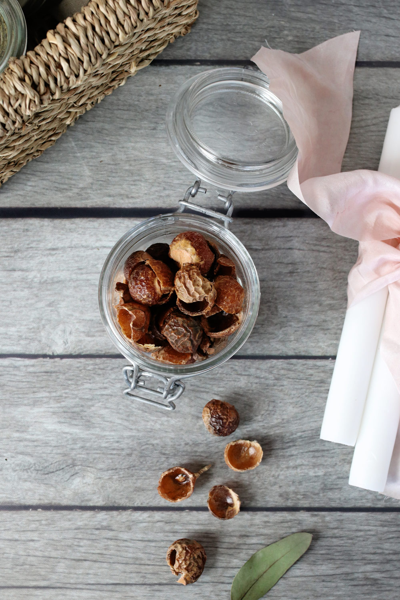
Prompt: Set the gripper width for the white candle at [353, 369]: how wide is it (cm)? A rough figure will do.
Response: 2 centimetres

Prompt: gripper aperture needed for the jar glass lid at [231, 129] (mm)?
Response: 86 millimetres

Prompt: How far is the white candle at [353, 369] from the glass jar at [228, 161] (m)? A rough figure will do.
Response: 0.14 metres

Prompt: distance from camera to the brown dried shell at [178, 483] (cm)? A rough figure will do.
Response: 42 centimetres

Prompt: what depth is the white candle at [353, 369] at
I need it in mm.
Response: 396 millimetres

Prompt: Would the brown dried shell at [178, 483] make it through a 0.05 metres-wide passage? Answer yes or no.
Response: yes

